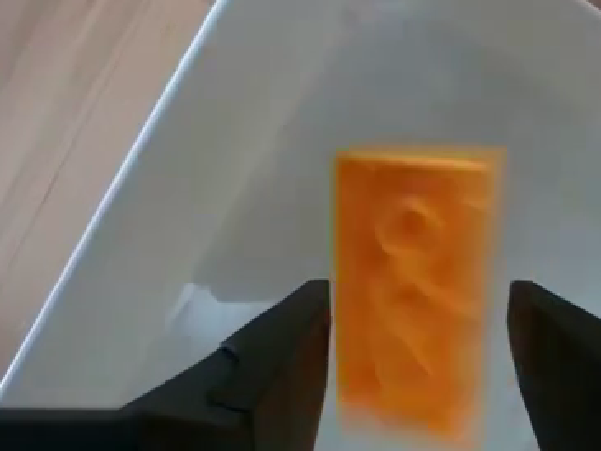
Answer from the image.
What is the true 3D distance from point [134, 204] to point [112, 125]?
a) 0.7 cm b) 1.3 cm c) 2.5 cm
c
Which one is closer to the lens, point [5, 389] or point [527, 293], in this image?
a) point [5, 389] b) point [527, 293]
b
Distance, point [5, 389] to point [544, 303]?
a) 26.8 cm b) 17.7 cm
b
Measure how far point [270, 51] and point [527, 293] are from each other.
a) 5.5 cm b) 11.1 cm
b
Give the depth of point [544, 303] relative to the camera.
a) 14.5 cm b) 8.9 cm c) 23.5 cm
b
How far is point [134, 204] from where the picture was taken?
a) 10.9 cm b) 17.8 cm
b
